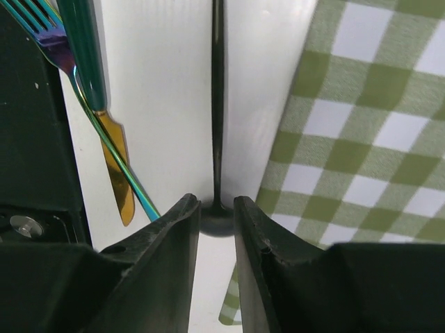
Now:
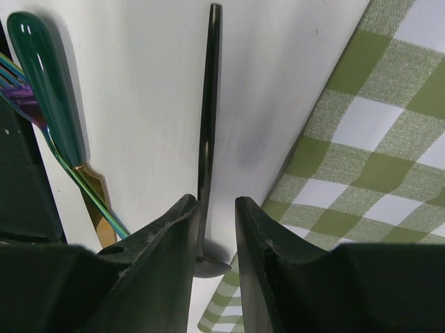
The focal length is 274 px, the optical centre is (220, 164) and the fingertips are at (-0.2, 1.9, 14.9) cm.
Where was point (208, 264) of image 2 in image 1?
[224, 221]
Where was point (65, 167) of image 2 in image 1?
[88, 112]
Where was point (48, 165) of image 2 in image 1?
[72, 119]
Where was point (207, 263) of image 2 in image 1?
[222, 220]
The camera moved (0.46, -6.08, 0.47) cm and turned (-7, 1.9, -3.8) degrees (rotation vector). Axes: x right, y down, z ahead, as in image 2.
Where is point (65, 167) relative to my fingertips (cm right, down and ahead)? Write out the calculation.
Match in image 1: (88, 112)
Lens distortion: small
With the camera's turn undone = (88, 112) rotated by (7, -1.9, 3.8) degrees = (77, 66)
Disparity in y = 66 − 167 = -101 px
Pixels from centre = 66 − 164 = -98 px
Depth = (focal length × move down − pixels from centre × move ahead) / disparity = (274 × (-6.08) − (-98) × 0.47) / (-101) = (-1665.92 − (-46.06)) / (-101) = -1619.86 / (-101) = 16.0 cm
Right of the camera ≈ -9.2 cm
Down from the camera ≈ 0.2 cm
Offset = (right, down, depth) − fingertips = (-9.2, 0.2, 16.0) − (-0.2, 1.9, 14.9) = (-9.0, -1.7, 1.1) cm
If I closed now, would that point be between the fingertips? no
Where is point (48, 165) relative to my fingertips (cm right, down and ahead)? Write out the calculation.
Match in image 1: (72, 119)
Lens distortion: small
With the camera's turn undone = (72, 119) rotated by (7, -1.9, 3.8) degrees = (60, 72)
Disparity in y = 72 − 165 = -93 px
Pixels from centre = 72 − 164 = -92 px
Depth = (focal length × move down − pixels from centre × move ahead) / disparity = (274 × (-6.08) − (-92) × 0.47) / (-93) = (-1665.92 − (-43.24)) / (-93) = -1622.68 / (-93) = 17.4 cm
Right of the camera = (x − centre x) × depth / focal length = (48 − 220) × 17.4 / 274 = -10.9 cm
Down from the camera = (y − centre y) × depth / focal length = (165 − 164) × 17.4 / 274 = 0.1 cm
Offset = (right, down, depth) − fingertips = (-10.9, 0.1, 17.4) − (-0.2, 1.9, 14.9) = (-10.7, -1.8, 2.5) cm
If I closed now, would that point be between the fingertips? no
